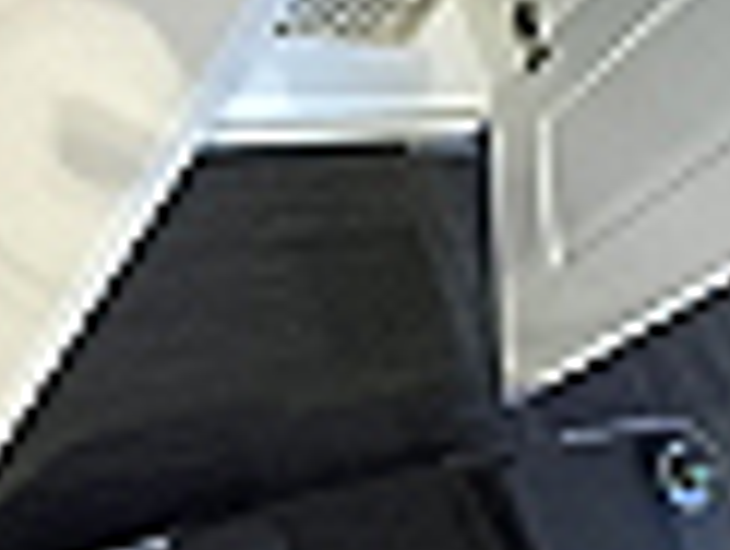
Question: In terms of distance to the camera, which is greater: point (329, 89) or point (245, 544)?
Answer: point (329, 89)

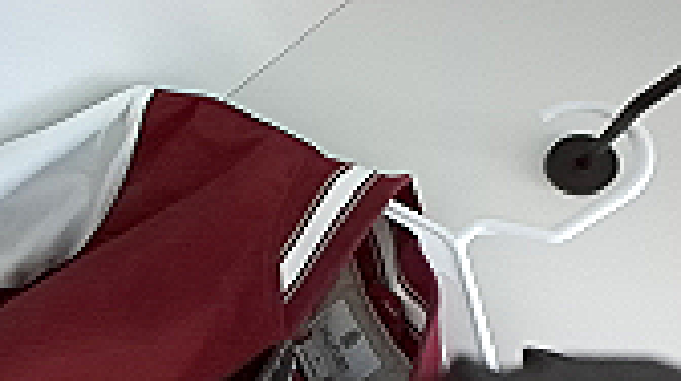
Question: In terms of distance to the camera, which is greater: point (597, 18) or point (245, 293)?
Answer: point (597, 18)

